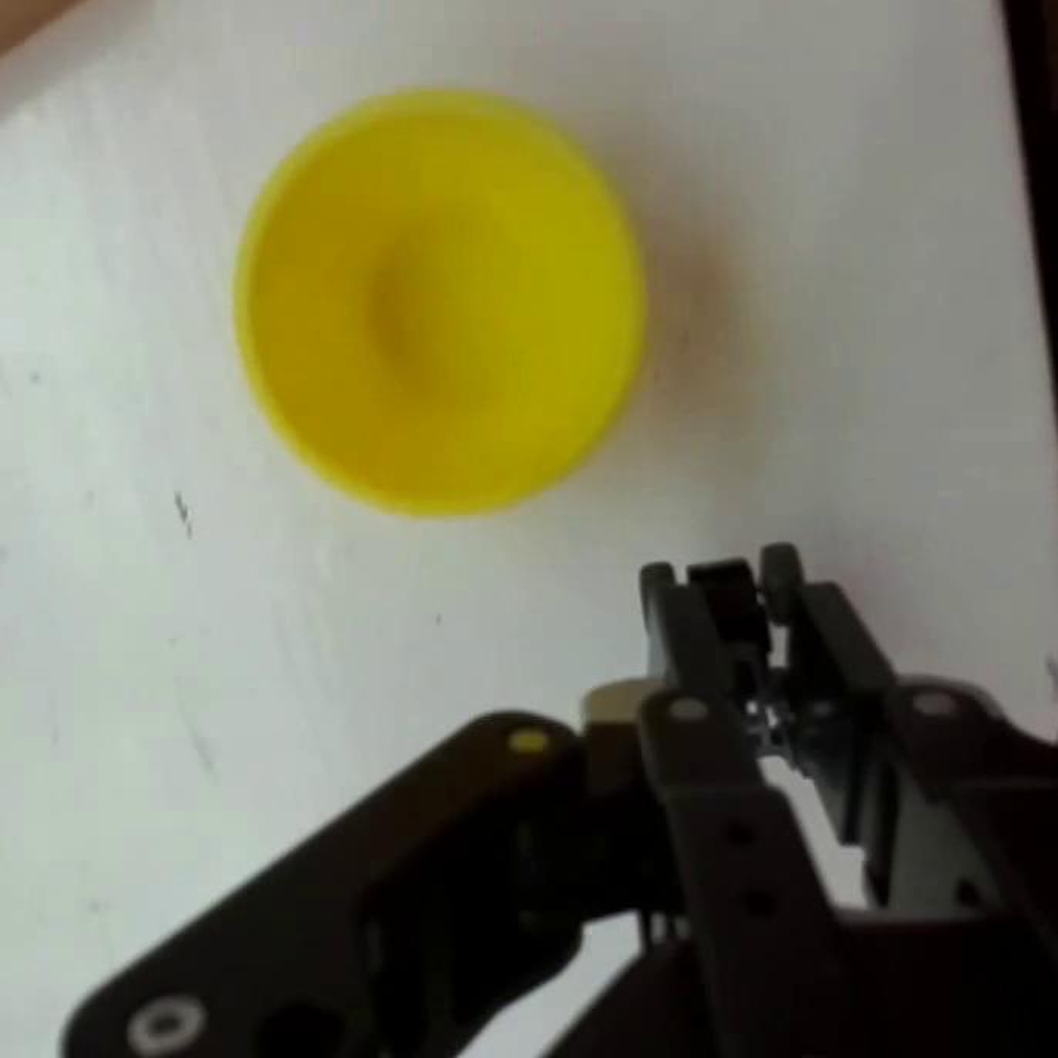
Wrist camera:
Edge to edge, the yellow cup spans 2.3in.
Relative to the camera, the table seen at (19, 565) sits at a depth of 8.0in.
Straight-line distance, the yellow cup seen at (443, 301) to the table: 3.6in.
